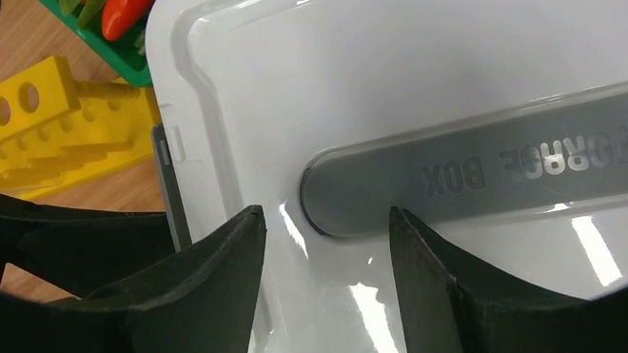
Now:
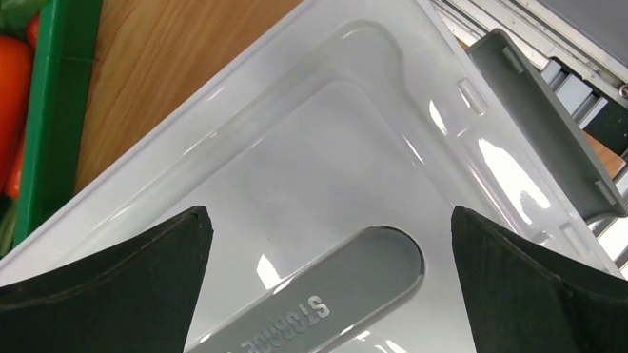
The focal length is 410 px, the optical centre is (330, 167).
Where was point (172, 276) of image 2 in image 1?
on the gripper
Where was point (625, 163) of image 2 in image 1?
out of view
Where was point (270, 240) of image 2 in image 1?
[543, 67]
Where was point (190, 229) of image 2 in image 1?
on the gripper
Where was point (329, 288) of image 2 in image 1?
[594, 161]
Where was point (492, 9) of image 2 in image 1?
out of view
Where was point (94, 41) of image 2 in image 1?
out of view
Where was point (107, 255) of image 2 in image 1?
on the gripper
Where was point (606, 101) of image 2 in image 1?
out of view
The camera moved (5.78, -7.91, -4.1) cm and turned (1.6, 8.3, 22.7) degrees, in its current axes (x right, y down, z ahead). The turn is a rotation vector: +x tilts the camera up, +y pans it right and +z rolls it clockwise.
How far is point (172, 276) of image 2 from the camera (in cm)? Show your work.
Same point in image 1: it moves with the camera, so can't triangulate
Depth by eye ≈ 11.4 cm
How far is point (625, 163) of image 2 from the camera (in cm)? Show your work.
Same point in image 1: out of view, so can't triangulate
Depth by eye ≈ 30.0 cm
